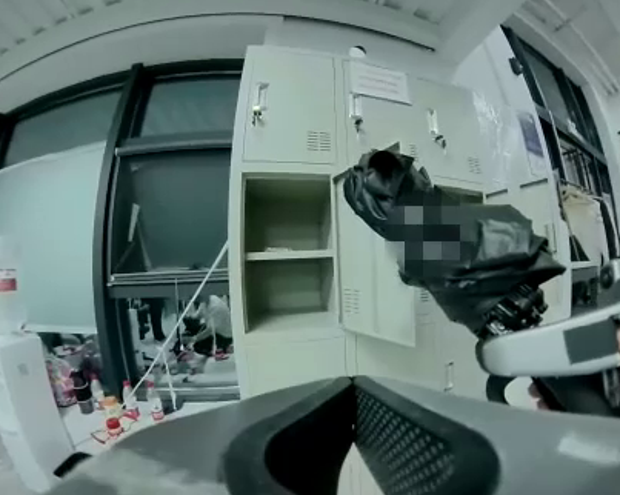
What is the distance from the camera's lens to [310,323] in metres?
0.65

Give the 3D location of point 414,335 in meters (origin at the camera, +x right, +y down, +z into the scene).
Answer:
(0.185, 0.160, 0.373)

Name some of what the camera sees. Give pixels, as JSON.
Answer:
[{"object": "umbrella", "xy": [460, 251]}]

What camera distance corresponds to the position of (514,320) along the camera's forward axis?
0.11 metres

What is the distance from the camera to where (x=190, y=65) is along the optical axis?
4.408 feet

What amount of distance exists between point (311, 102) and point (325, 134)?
116mm

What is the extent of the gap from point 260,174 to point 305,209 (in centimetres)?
40.6

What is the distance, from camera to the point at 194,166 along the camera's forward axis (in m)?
1.33

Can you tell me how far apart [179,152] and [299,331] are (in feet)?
4.41

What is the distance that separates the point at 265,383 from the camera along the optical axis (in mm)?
538

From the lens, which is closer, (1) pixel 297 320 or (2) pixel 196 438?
(2) pixel 196 438

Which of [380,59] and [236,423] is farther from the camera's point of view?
[380,59]

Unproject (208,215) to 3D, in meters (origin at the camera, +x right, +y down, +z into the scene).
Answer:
(-0.592, -0.184, 1.319)

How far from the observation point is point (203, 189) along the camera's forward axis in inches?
52.15

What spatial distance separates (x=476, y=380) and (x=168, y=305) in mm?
1633

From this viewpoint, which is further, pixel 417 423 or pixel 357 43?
pixel 357 43

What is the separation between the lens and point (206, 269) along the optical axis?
4.199 ft

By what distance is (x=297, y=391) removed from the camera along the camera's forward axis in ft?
0.31
